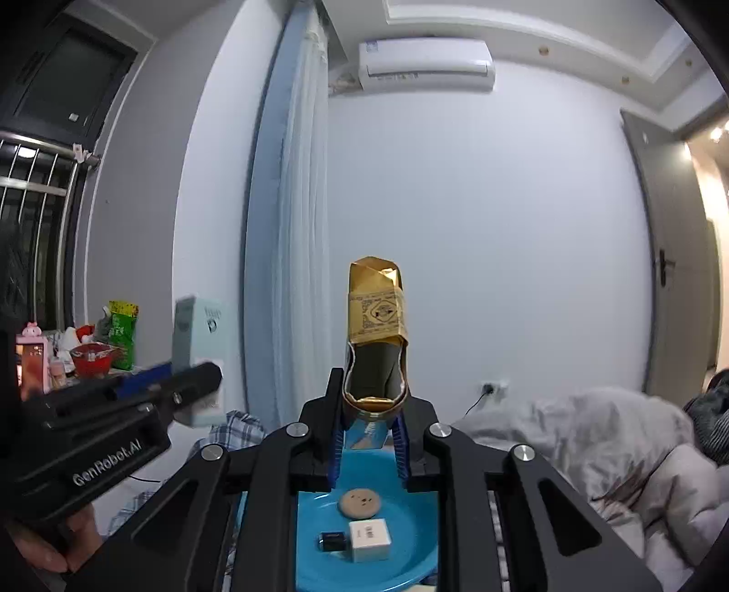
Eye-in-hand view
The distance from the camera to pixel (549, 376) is 125.7cm.
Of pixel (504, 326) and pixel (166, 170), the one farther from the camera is pixel (504, 326).
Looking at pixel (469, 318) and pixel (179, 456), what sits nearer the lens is pixel (179, 456).
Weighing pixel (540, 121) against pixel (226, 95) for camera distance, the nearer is pixel (226, 95).
